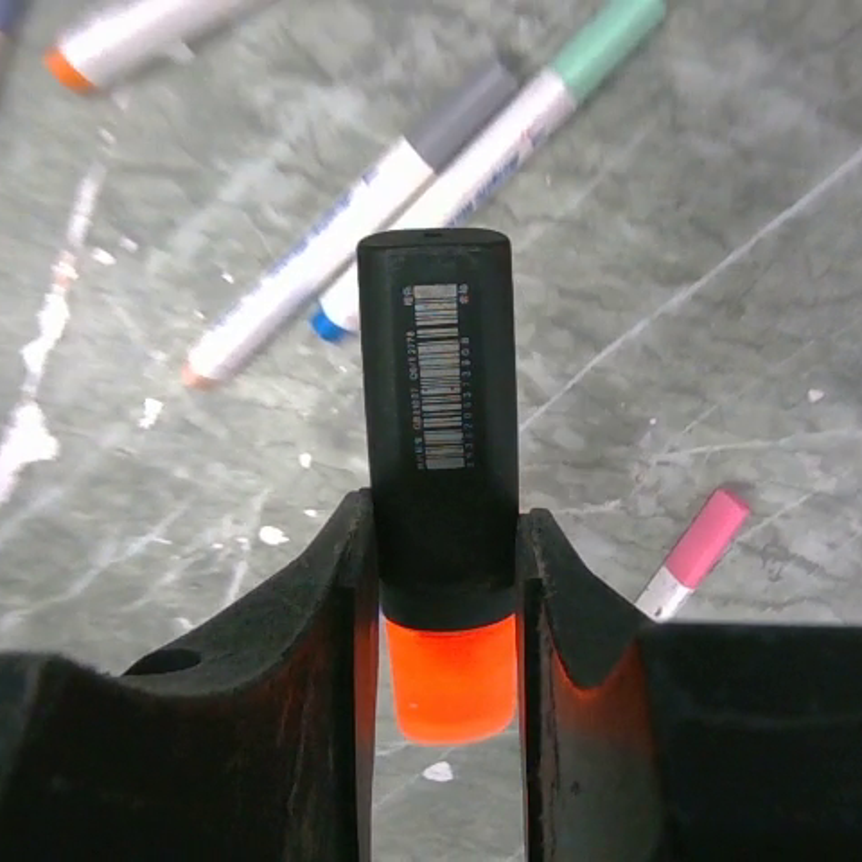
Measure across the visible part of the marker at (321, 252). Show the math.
Physical size ≈ 12.5 cm
Edge pixels: (190, 384), (508, 67)
Apparent size = √((508 − 190)² + (384 − 67)²) = 449 px
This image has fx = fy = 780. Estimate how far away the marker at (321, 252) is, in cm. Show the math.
Depth = focal length × physical size ÷ apparent size = 780 × 12.5 ÷ 449 = 21.7 cm
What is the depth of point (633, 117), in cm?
20.6
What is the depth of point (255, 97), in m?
0.206
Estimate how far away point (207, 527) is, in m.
0.248
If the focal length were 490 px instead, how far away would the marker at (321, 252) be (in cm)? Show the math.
Depth = focal length × physical size ÷ apparent size = 490 × 12.5 ÷ 449 = 13.6 cm
